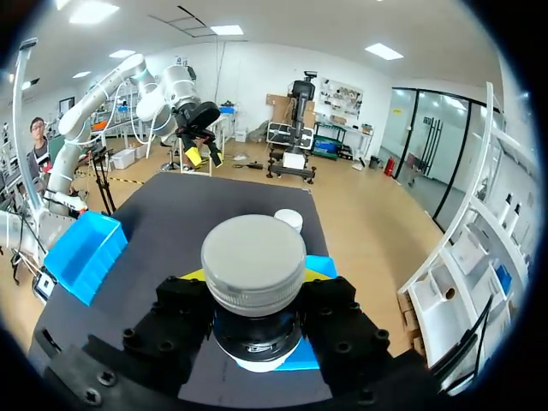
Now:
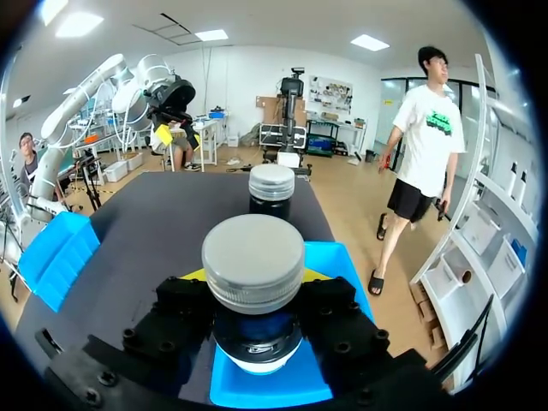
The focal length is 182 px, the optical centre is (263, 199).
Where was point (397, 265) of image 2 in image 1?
[388, 273]
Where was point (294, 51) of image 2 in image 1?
[309, 52]
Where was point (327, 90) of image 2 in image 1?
[337, 93]
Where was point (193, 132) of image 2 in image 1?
[216, 150]
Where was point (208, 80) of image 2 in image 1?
[220, 75]
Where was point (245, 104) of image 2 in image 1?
[255, 101]
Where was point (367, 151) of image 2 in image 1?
[372, 157]
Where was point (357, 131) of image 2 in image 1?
[363, 136]
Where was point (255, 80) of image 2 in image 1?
[267, 77]
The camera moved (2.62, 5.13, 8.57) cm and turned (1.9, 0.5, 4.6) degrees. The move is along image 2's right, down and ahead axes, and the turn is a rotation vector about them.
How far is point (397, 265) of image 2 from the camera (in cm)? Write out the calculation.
Same point in image 1: (388, 273)
Lens distortion: too large to triangulate
Depth by eye ~ 115.9 cm
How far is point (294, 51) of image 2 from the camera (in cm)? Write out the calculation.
Same point in image 1: (309, 52)
Lens distortion: too large to triangulate
Depth by eye ~ 302.3 cm
